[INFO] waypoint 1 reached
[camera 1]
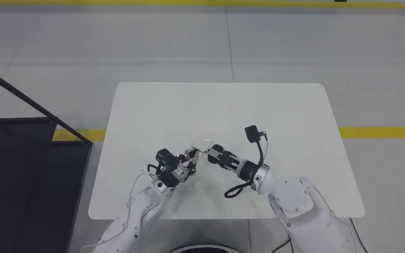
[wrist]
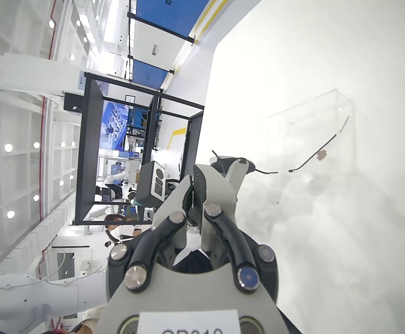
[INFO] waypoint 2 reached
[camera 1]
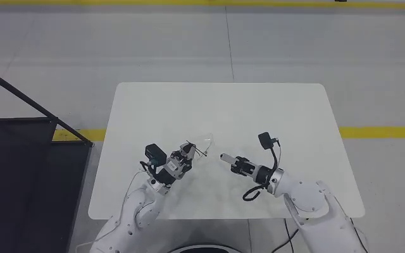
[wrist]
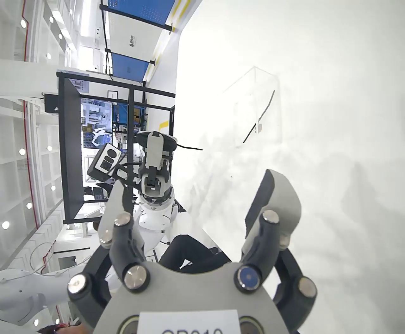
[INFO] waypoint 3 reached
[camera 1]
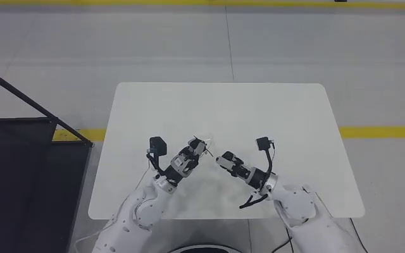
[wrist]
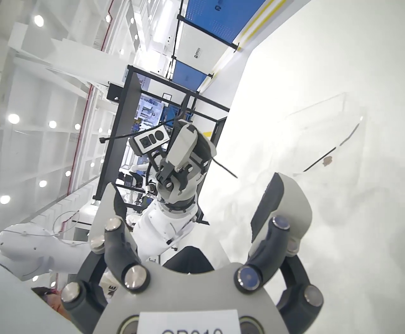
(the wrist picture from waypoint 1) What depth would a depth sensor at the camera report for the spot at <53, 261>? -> 3.29 m.
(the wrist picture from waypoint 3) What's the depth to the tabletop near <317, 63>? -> 0.25 m.
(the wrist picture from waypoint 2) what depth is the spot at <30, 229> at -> 3.20 m.
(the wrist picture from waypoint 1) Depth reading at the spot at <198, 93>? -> 2.34 m.
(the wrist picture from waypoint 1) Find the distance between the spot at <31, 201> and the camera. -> 3.22 m.
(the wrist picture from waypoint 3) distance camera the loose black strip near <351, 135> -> 0.17 m.
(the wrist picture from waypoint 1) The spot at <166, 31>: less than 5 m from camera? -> Yep.
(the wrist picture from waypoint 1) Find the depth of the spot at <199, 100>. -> 2.29 m.
